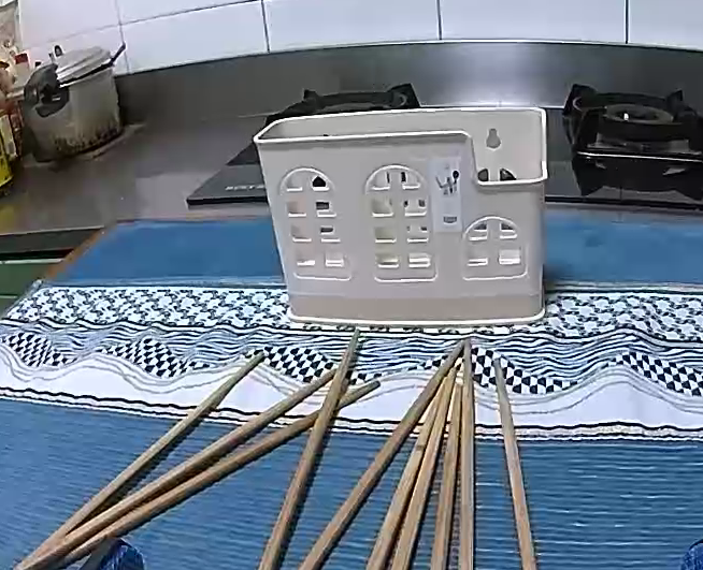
Prompt: Let me know the depth of the surface at column 82, row 71. In centimetres, please.
Response: 113.8cm

Prompt: Is it the surface at column 532, row 530 or the surface at column 614, row 245 that's closer to the camera?
Response: The surface at column 532, row 530

Prompt: What depth does the camera see the surface at column 129, row 120 at? In centimetres, please.
Response: 133.5cm

